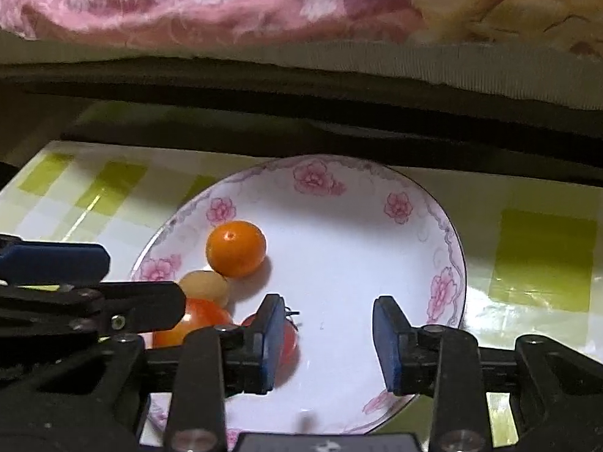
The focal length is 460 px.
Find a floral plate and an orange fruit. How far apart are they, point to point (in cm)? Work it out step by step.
Floral plate: at (373, 205), depth ≈ 26.9 cm
Orange fruit: at (236, 248), depth ≈ 25.1 cm
Difference in the image plane ≈ 8.1 cm
Depth difference = 26.9 - 25.1 = 1.8 cm
Straight-line distance = sqrt(difference in the image plane^2 + depth difference^2) = sqrt(8.1^2 + 1.8^2) = 8.3 cm
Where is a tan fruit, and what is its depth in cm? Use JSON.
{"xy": [203, 286], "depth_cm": 23.7}
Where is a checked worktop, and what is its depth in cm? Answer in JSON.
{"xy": [547, 260], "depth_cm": 23.1}
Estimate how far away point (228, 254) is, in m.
0.25
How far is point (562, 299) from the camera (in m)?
0.22
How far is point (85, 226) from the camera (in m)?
0.34
